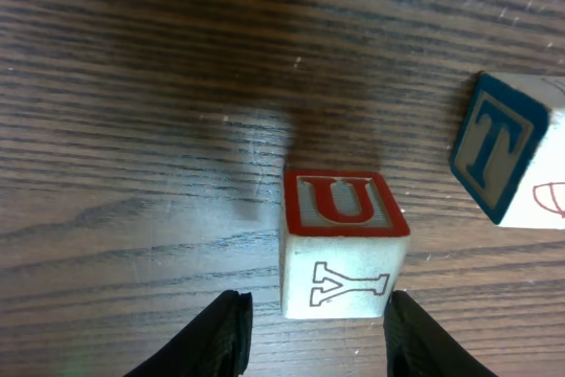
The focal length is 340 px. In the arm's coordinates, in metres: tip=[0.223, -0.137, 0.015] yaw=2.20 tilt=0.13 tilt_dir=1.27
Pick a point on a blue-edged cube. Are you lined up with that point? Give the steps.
Blue-edged cube: at (546, 155)
Going straight down, the gripper lands at: (303, 309)
Error right in the image ≈ 0.050 m
Error up in the image ≈ 0.049 m
Image right, in the arm's axes = (cos(yaw), sin(yaw)) = (cos(2.20), sin(2.20)) = (-0.589, 0.808)
Image up, in the arm's axes = (-sin(yaw), cos(yaw)) = (-0.808, -0.589)
Move = error right × image right + error up × image up = 0.050 × (-0.589, 0.808) + 0.049 × (-0.808, -0.589) = (-0.069, 0.012) m
Target = tip + move = (0.223, -0.137) + (-0.069, 0.012) = (0.154, -0.125) m
Distance to move = √((-0.069)² + 0.012²) = 0.070 m
Lined up (within 0.02 m)? 0.070 ≥ 0.02, so no
